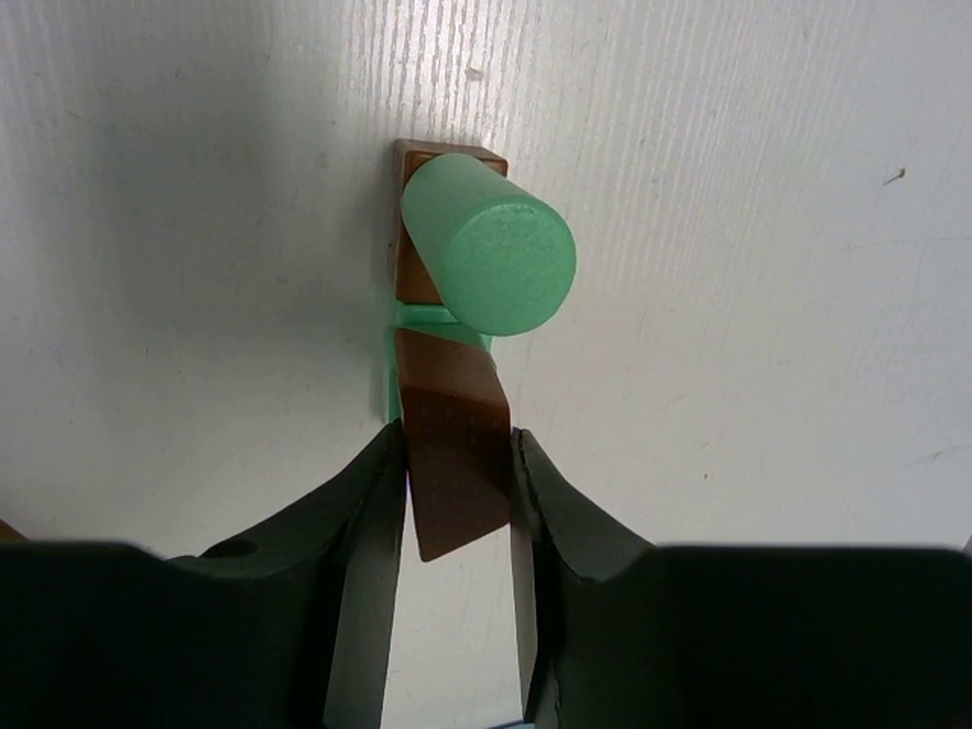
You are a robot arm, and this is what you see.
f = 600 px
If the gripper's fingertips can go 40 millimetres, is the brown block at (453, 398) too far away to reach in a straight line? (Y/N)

N

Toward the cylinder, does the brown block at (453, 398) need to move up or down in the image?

up

